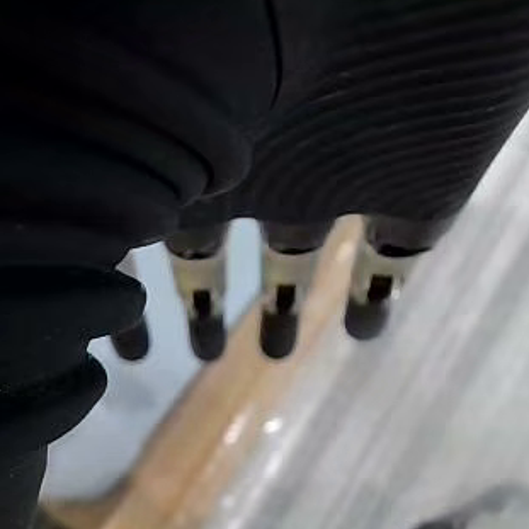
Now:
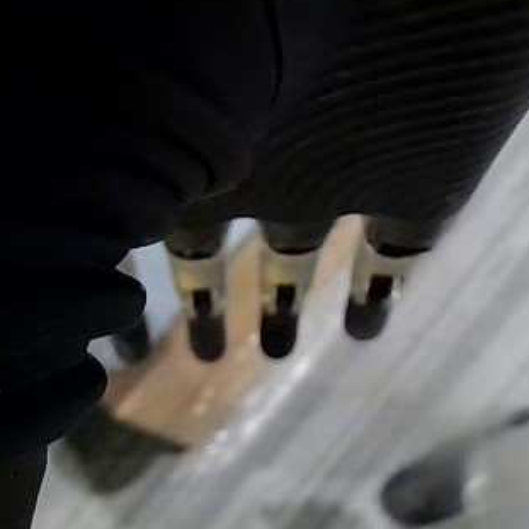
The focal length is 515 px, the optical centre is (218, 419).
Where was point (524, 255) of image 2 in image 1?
[469, 338]
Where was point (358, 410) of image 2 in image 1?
[334, 503]
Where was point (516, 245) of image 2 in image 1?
[459, 329]
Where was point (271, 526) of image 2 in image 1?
out of view
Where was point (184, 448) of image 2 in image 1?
out of view
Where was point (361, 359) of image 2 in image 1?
[330, 451]
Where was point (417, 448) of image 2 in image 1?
out of view
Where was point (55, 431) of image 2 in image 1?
on the gripper
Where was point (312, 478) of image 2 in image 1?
out of view
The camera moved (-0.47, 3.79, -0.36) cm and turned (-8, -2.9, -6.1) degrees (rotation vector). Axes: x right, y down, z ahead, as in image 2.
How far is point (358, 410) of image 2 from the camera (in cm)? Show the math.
Same point in image 1: (334, 503)
Lens distortion: small
Without the rotation = (334, 503) rotated by (8, 2.9, 6.1) degrees = (354, 444)
Disparity in y = 444 − 410 = 34 px
Pixels from centre = 444 − 419 = 25 px
Depth = (focal length × move down − pixels from centre × move ahead) / disparity = (515 × 3.79 − 25 × (-0.36)) / 34 = (1951.85 − (-9)) / 34 = 1960.85 / 34 = 57.7 cm
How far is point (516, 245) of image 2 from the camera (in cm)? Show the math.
Same point in image 1: (459, 329)
Lens distortion: small
Without the rotation = (459, 329) rotated by (8, 2.9, 6.1) degrees = (513, 279)
Disparity in y = 279 − 245 = 34 px
Pixels from centre = 279 − 419 = -140 px
Depth = (focal length × move down − pixels from centre × move ahead) / disparity = (515 × 3.79 − (-140) × (-0.36)) / 34 = (1951.85 − 50.4) / 34 = 1901.45 / 34 = 55.9 cm
